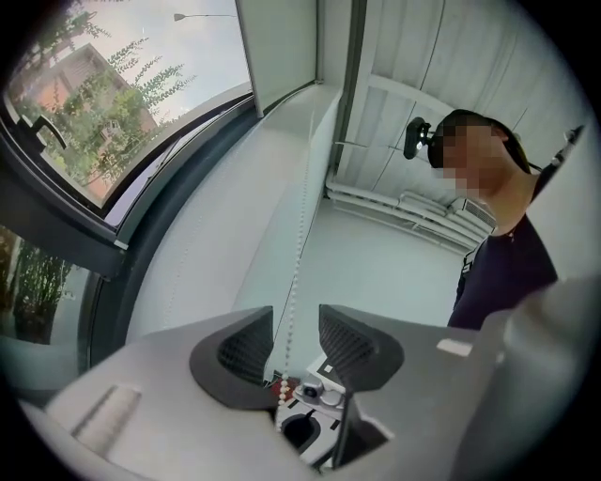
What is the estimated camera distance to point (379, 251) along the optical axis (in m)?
1.85

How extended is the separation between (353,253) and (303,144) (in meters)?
1.74

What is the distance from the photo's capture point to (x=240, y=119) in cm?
37.7

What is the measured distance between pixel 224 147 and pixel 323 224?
176.2cm

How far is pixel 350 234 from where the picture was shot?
1.95 metres

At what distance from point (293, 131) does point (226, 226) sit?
1.209 feet

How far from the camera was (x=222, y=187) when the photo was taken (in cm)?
29.6

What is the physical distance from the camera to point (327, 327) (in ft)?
0.32

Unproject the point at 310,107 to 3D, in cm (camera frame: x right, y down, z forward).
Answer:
(6.0, -57.0, 48.8)

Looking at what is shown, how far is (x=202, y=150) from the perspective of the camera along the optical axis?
306mm

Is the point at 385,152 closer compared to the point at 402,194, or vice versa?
the point at 385,152

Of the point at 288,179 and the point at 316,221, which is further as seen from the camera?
the point at 316,221

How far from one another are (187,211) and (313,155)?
421 millimetres

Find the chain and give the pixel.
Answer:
[299,245]

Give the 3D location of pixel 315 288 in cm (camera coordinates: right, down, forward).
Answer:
(22.4, 62.2, 166.7)

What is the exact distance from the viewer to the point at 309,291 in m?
1.65

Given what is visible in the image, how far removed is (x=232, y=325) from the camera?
72 millimetres

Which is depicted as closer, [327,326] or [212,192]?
[327,326]
